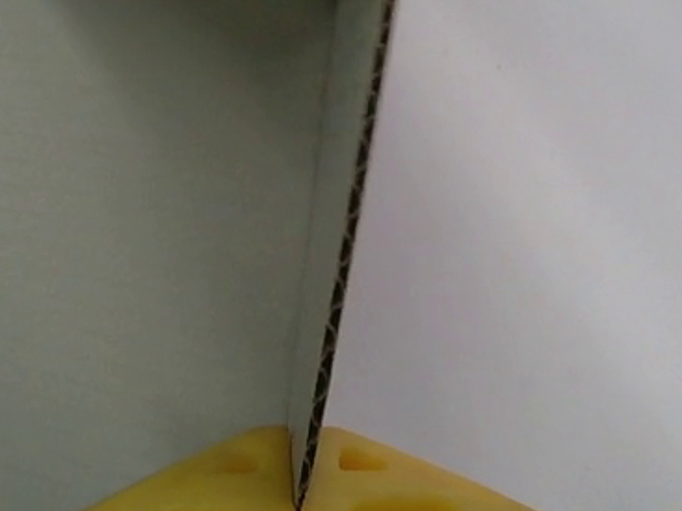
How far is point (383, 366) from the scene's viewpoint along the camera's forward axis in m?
0.24

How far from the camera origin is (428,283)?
256 millimetres

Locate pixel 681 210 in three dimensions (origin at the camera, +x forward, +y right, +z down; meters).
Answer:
(0.335, 0.151, -0.021)

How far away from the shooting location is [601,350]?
28.2cm

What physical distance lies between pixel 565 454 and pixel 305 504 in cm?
20.5

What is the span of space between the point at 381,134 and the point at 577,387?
0.11m

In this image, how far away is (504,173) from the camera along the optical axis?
0.29m

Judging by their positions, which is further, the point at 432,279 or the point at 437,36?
the point at 437,36

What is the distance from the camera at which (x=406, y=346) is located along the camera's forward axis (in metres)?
0.24

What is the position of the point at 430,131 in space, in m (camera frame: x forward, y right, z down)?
(0.282, 0.034, -0.048)

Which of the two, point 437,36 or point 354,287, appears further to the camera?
point 437,36

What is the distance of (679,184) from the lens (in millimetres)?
342

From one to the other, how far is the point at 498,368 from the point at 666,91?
19.3 centimetres

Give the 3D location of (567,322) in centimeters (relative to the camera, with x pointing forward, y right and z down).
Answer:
(27.9, 8.3, 2.4)

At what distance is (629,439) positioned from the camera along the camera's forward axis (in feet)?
0.90

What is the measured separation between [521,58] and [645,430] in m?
0.16

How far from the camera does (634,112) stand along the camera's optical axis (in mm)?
347

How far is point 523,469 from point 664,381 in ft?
0.27

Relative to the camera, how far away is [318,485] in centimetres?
7.7

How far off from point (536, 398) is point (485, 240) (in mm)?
58
